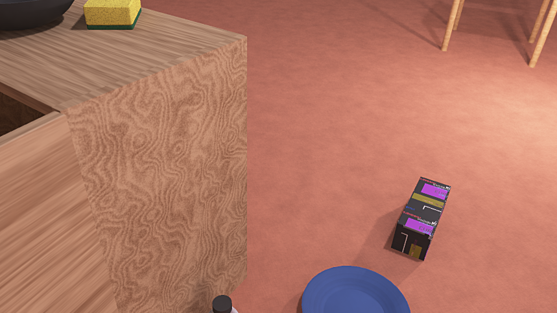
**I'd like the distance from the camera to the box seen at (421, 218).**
~916mm.

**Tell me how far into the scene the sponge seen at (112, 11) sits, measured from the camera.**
~577mm.

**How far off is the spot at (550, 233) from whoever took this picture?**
~1002mm.

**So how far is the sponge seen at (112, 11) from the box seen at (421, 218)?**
~707mm.

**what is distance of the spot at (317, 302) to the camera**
~805mm.

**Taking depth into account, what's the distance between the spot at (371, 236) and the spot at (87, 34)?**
~703mm.

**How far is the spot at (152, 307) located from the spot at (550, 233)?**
~905mm.

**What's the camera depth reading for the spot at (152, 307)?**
~622mm.

